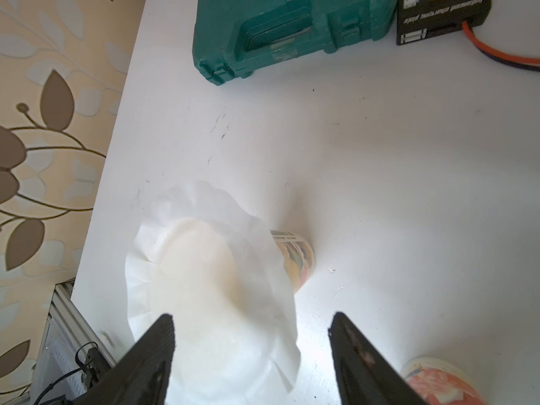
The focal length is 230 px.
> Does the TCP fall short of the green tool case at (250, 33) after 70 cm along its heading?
nope
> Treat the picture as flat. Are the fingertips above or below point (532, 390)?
above
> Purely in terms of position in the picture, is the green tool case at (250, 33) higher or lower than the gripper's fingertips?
higher
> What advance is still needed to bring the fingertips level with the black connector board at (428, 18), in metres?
0.203 m
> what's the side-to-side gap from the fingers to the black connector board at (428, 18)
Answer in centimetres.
17.0 cm to the right
